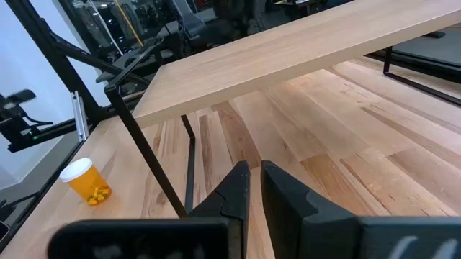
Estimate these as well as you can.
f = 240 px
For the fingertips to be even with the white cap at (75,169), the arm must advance 0.20 m.
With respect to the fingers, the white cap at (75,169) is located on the left.
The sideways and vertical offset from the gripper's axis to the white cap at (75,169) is 0.24 m to the left and 0.12 m down.
